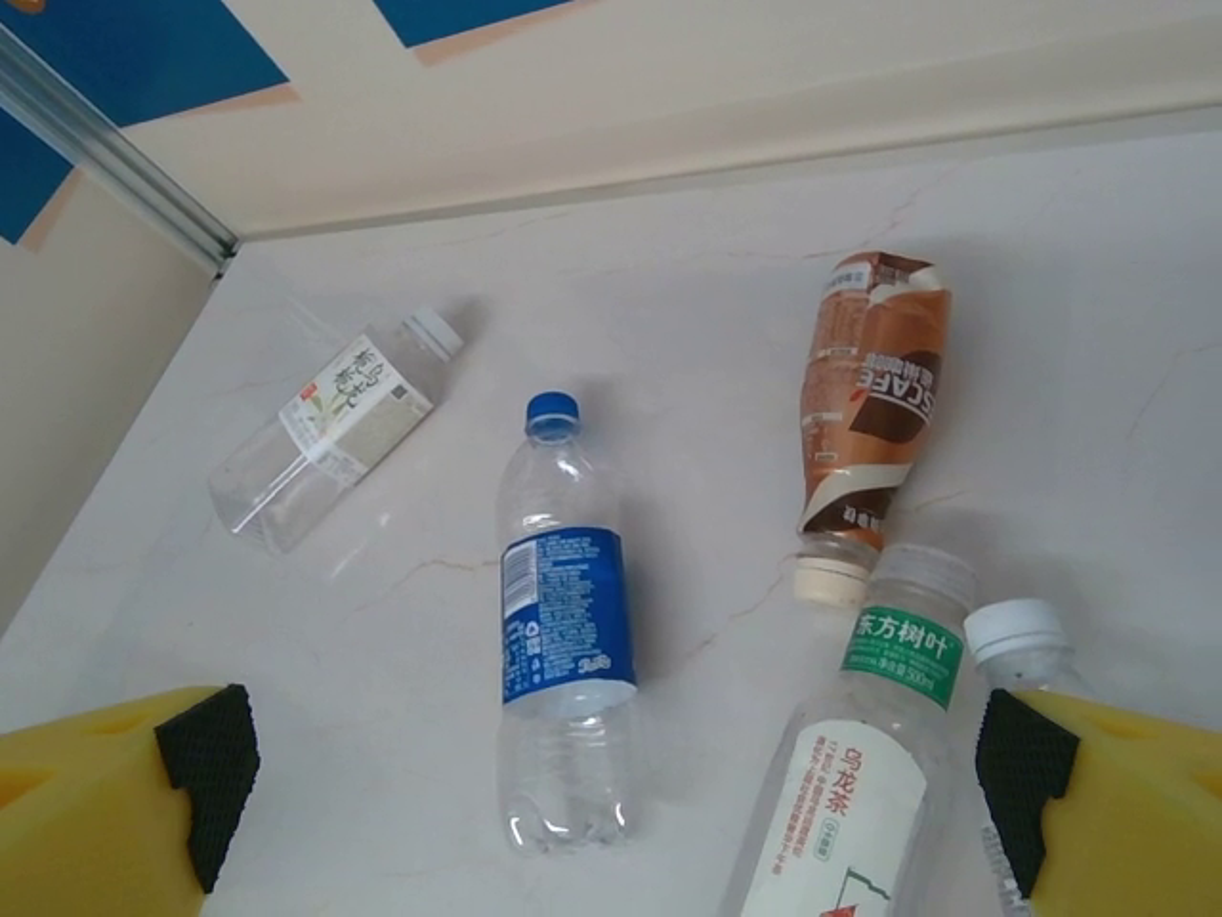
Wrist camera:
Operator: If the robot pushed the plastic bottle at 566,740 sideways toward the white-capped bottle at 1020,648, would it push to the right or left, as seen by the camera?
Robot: right
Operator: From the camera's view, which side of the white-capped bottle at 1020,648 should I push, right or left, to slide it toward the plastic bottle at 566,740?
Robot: right
